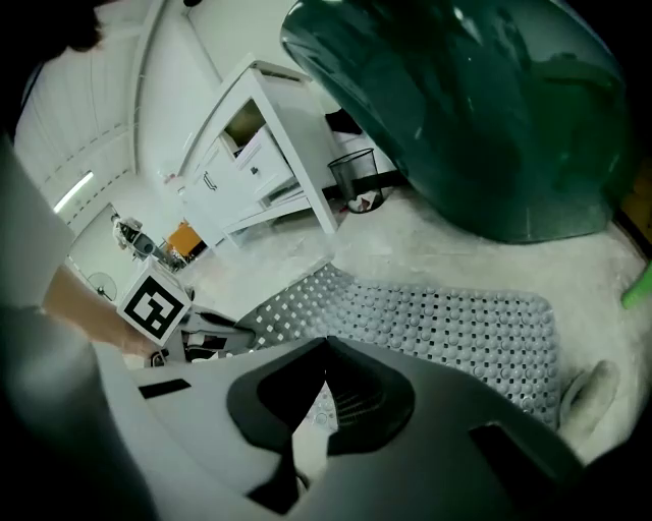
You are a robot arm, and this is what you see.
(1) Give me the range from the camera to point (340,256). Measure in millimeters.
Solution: 561
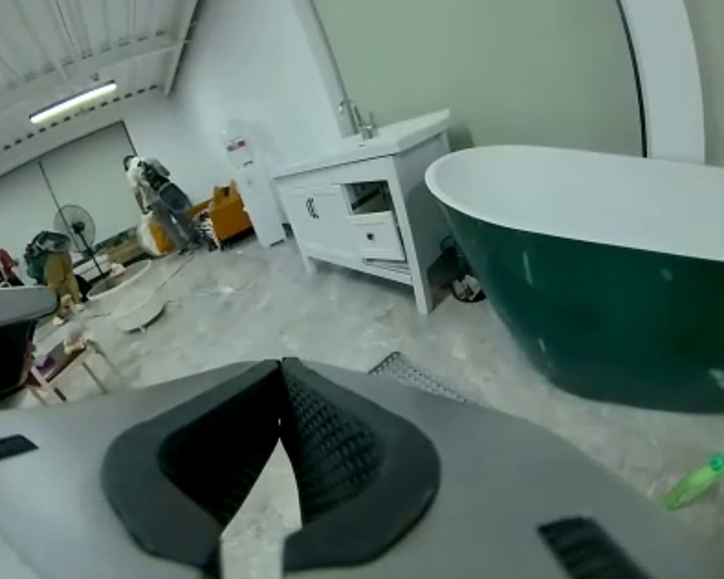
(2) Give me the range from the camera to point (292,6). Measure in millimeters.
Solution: 1142
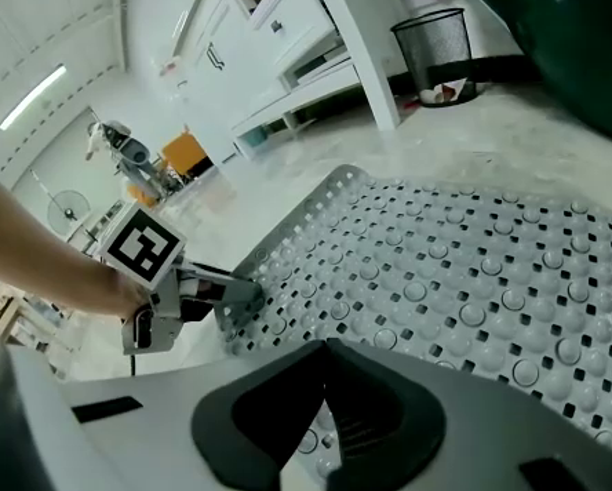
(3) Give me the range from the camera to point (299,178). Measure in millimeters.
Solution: 556
